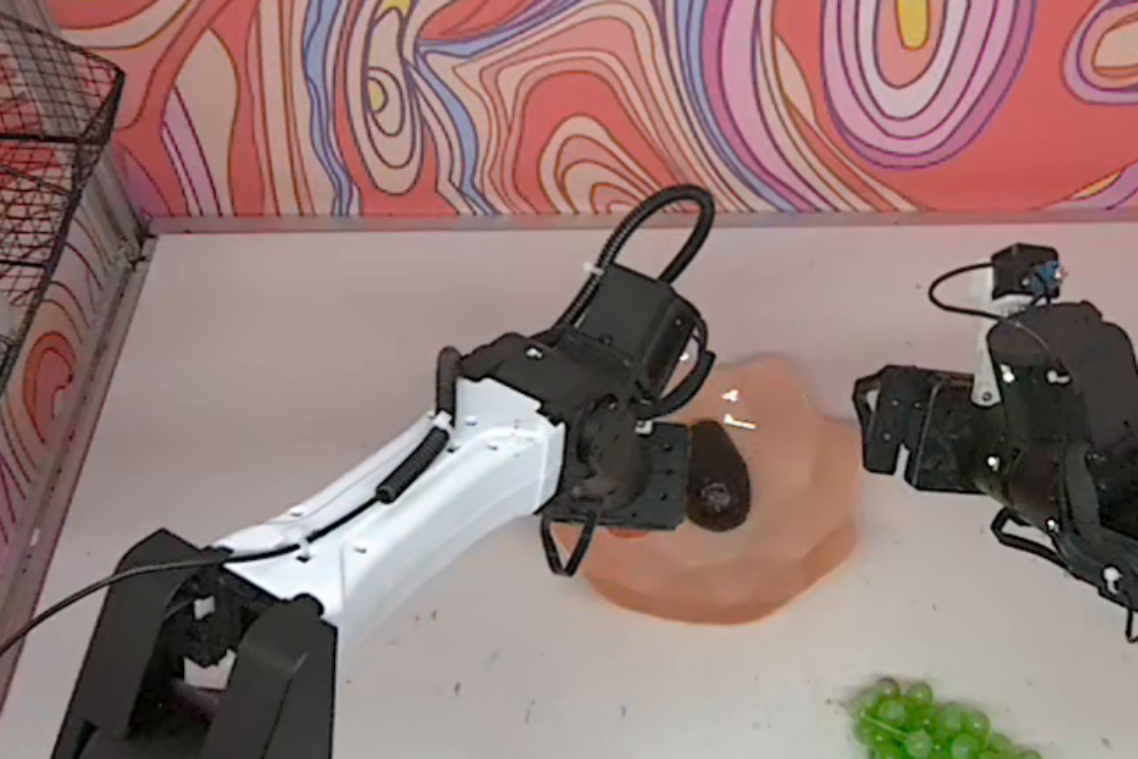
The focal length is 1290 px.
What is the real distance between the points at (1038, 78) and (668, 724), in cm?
66.2
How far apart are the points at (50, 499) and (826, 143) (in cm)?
75.7
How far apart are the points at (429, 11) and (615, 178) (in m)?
0.243
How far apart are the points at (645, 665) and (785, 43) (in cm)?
55.1
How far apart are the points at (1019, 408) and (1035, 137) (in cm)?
65.0
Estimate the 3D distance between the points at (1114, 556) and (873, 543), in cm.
43.0
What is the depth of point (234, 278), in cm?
127.2
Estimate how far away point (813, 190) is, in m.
1.262
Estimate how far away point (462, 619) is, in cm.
96.7
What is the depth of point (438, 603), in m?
0.978
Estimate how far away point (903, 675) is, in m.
0.935
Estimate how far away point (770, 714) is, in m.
0.922
